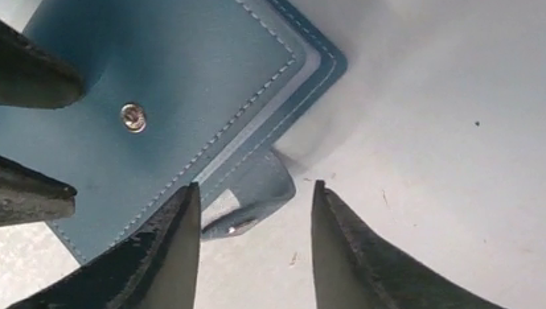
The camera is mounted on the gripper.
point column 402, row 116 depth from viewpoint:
18 cm
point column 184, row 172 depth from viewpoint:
17 cm
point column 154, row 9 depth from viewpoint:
15 cm
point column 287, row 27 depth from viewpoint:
15 cm
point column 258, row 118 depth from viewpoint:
15 cm
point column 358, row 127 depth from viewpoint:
18 cm
